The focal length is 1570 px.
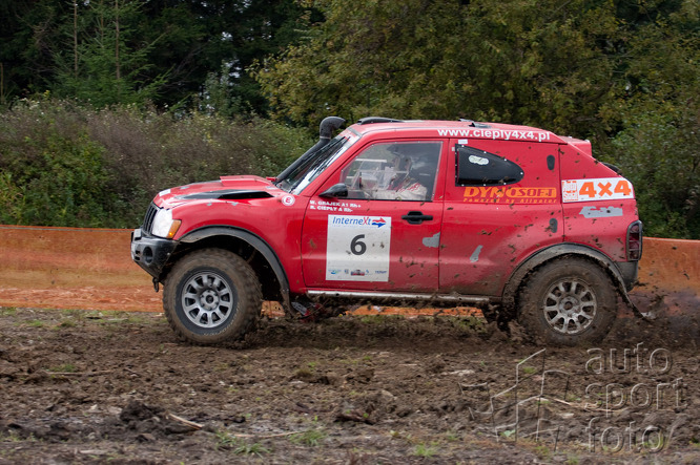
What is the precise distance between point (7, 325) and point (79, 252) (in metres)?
2.20

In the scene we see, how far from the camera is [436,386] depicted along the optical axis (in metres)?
11.8

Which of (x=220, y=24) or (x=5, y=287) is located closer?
(x=5, y=287)

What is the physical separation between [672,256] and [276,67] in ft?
45.6

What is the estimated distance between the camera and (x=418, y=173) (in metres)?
13.9

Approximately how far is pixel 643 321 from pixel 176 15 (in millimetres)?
34935

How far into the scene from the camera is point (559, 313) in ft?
46.8

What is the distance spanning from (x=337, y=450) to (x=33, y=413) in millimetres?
2188

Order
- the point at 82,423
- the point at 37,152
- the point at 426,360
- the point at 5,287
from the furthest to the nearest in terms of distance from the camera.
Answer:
the point at 37,152, the point at 5,287, the point at 426,360, the point at 82,423

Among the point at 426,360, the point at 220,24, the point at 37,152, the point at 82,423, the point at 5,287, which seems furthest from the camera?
the point at 220,24

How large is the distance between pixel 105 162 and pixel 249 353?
1015 cm

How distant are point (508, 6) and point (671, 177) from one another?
15.2 feet

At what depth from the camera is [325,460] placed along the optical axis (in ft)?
28.9

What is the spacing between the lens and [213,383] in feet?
38.2

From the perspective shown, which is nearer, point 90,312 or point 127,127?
point 90,312

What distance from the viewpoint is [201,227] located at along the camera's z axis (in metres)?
13.6

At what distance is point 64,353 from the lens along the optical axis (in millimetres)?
13241

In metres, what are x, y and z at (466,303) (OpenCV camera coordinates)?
(1.05, 0.64, 14.12)

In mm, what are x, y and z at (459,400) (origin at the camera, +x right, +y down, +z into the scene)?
(770, 1179, 10988)

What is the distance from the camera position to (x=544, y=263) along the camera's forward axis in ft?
46.4

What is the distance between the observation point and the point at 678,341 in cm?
1501

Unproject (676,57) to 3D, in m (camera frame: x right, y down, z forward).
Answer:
(5.51, -2.96, 26.47)

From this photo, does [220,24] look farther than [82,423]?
Yes
